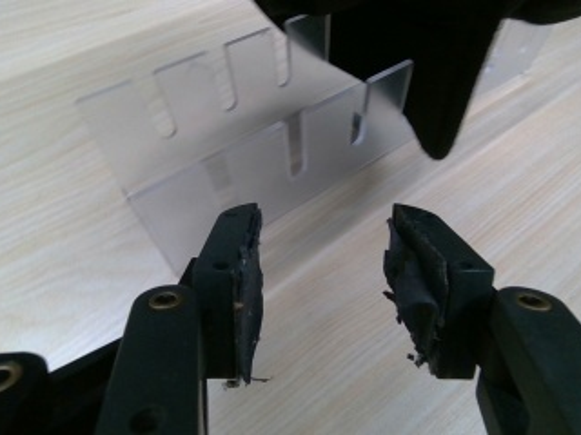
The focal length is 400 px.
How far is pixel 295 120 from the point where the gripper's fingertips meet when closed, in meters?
0.071

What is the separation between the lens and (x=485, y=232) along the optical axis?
216 millimetres

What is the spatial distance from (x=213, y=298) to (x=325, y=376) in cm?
11.4

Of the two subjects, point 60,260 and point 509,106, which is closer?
point 60,260

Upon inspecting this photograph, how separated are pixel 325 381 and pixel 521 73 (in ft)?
0.906

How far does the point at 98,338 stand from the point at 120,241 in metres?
0.052

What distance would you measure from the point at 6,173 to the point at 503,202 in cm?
29.8

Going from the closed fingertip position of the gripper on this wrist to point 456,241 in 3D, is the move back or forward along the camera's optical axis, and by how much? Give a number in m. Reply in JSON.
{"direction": "back", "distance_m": 0.028}

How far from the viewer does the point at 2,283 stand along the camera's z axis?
19.7cm

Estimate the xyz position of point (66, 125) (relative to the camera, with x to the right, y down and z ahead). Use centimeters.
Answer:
(-15.0, -6.2, 26.4)

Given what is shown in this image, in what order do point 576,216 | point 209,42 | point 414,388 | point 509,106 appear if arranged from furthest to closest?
point 209,42
point 509,106
point 576,216
point 414,388

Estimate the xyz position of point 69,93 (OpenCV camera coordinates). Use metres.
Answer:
(-0.159, -0.089, 0.282)

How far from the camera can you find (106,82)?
0.290 meters

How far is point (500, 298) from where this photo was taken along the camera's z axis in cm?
7.1

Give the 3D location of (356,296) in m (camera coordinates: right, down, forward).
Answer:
(0.033, 0.039, 0.194)

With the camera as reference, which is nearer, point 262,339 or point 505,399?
point 505,399

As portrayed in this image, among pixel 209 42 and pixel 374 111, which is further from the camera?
pixel 209 42

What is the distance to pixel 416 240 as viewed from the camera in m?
0.093

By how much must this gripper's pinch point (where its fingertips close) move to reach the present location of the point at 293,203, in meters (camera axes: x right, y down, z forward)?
(-0.009, -0.015, 0.097)

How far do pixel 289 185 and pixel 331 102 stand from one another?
1.78 inches

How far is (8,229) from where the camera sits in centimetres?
21.6

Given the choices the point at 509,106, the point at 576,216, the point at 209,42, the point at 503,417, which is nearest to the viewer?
the point at 503,417

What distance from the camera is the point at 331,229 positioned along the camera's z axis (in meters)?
0.216

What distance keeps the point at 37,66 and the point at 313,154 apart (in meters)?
0.250

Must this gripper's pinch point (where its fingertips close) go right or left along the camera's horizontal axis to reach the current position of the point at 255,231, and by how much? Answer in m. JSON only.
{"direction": "left", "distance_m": 0.019}

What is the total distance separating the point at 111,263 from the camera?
0.204 m

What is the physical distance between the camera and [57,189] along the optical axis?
232 millimetres
